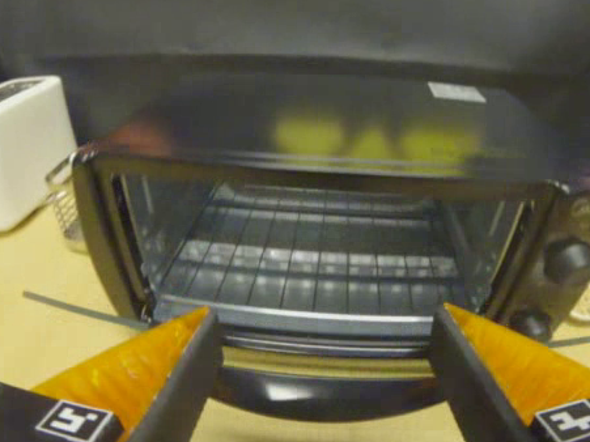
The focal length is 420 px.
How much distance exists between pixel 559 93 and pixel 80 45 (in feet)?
2.557

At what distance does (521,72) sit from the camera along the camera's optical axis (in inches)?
21.12

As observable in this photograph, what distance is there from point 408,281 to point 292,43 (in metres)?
0.411

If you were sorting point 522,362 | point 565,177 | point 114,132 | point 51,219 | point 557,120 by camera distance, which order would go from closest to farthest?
point 522,362 → point 565,177 → point 114,132 → point 51,219 → point 557,120

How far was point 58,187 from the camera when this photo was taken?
0.409 meters

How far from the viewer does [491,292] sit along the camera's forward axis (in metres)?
0.276

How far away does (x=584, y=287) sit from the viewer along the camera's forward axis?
237mm

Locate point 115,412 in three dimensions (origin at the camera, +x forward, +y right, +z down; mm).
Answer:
(88, -45, 57)

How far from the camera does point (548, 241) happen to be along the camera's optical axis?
21.8 centimetres

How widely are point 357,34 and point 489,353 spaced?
0.544 meters

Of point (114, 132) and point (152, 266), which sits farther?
point (152, 266)

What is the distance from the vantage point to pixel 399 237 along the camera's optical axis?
401 millimetres

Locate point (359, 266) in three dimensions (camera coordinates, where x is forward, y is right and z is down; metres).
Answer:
(0.365, 0.055, 0.046)

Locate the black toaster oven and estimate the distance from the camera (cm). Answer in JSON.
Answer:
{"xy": [330, 225], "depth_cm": 42.0}

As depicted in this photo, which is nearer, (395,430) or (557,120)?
(395,430)

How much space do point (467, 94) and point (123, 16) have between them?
50.8 cm

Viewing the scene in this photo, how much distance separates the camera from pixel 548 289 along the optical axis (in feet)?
0.797

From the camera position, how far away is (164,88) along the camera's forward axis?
587 millimetres
